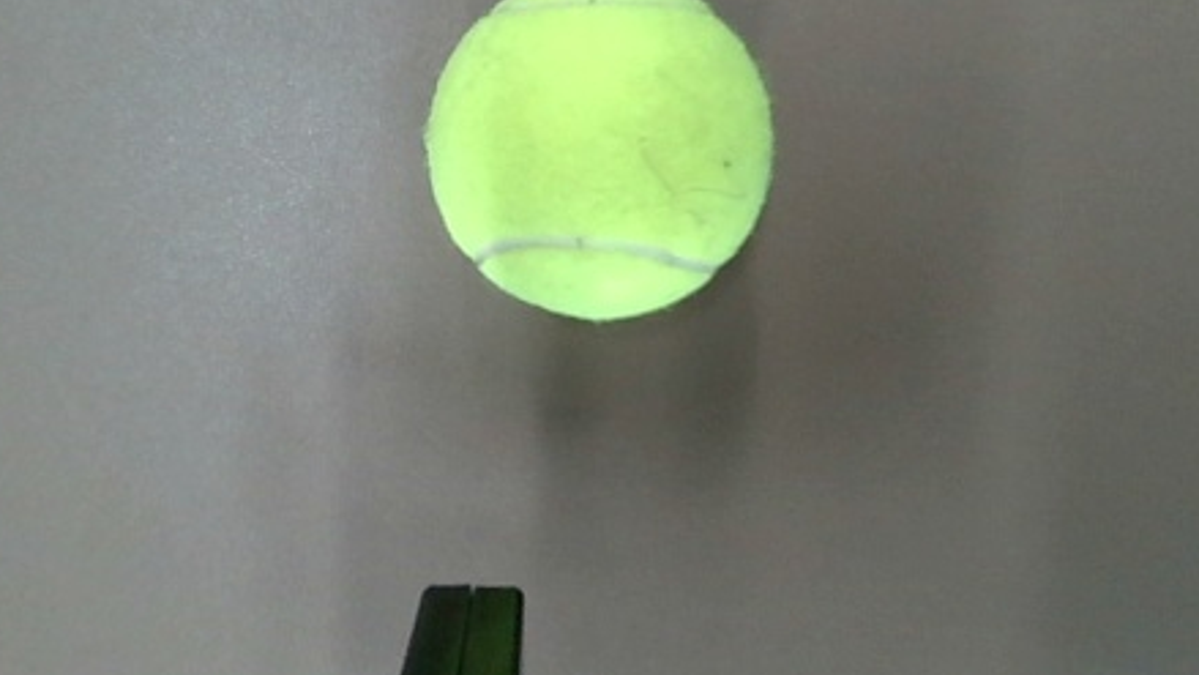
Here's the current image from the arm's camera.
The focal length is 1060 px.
[request] need width of the tennis ball at 596,132
Measure in centimetres. Just the number.
[reply] 6.3
[request] what depth is the tennis ball at 596,132 at
Measure in centimetres. Just the number.
[reply] 18.6
